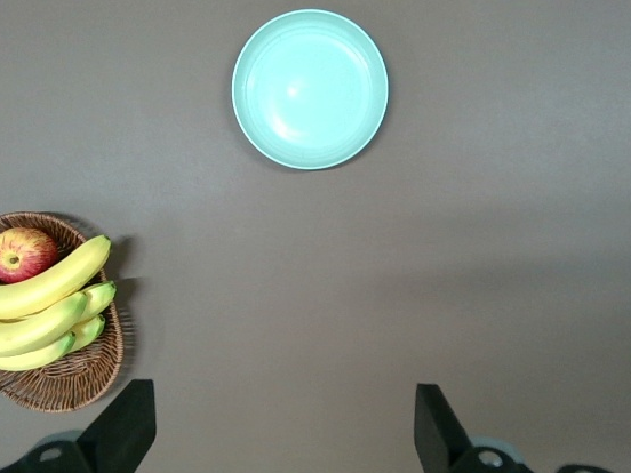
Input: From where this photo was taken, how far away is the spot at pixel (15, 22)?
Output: 57.8 centimetres.
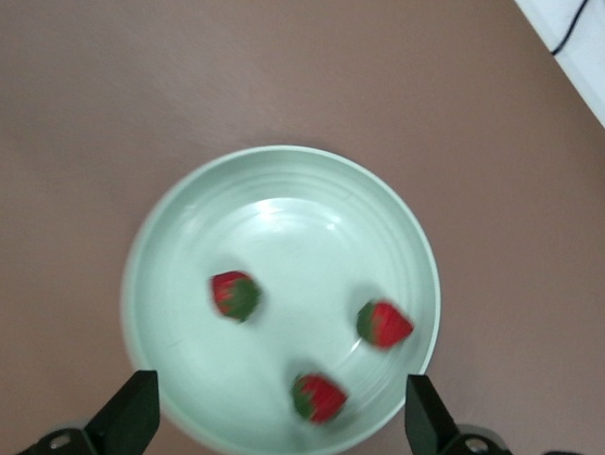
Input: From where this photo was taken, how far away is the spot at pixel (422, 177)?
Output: 29.1 centimetres.
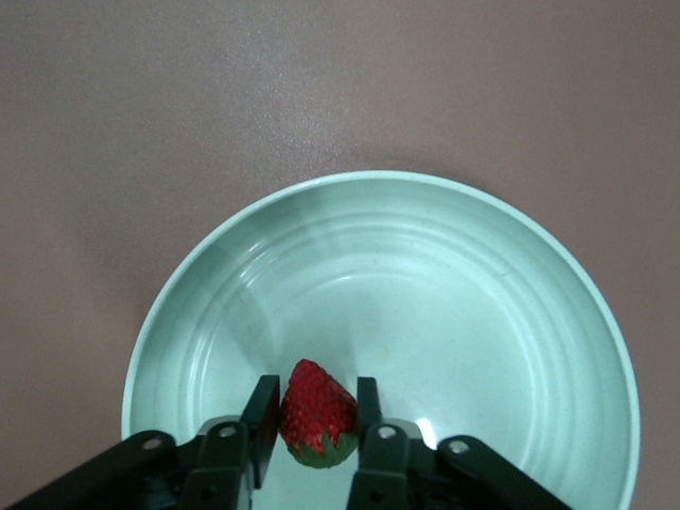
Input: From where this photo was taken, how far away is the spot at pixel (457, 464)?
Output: 10.2 centimetres.
